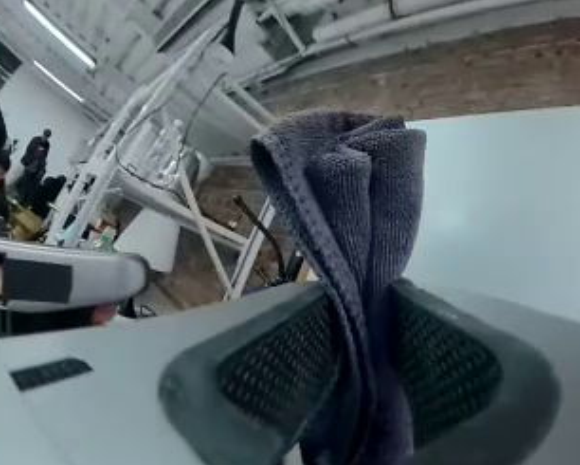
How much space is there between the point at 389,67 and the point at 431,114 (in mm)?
439

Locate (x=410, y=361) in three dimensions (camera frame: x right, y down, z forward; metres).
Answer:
(0.040, 0.049, 0.100)

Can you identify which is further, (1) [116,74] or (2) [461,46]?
(1) [116,74]

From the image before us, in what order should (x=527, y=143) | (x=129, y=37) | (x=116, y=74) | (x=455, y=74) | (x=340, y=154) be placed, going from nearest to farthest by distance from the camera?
(x=340, y=154)
(x=527, y=143)
(x=455, y=74)
(x=129, y=37)
(x=116, y=74)

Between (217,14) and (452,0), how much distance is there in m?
1.48

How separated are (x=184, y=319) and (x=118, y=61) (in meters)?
4.60

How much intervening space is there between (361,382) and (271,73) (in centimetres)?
189.4

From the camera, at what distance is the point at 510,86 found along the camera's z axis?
67.7 cm

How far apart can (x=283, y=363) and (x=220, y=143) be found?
150.9 centimetres

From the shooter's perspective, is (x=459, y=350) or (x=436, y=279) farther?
(x=436, y=279)

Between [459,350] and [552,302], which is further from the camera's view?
[552,302]

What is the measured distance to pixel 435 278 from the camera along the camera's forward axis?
0.15 metres

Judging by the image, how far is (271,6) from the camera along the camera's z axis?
1.19 metres

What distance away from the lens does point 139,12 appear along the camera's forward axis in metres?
2.02

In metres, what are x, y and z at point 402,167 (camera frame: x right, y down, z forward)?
(0.041, -0.023, 0.099)

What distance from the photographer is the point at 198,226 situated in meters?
1.02

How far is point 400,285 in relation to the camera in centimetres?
10.4

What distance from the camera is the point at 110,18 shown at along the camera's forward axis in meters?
2.42

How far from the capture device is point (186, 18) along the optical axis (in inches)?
63.02

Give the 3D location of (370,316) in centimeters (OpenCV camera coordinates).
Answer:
(2.9, 3.2, 10.8)

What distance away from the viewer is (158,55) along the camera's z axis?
2.81 m

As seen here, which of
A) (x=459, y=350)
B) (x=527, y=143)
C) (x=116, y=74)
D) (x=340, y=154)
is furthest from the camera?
(x=116, y=74)
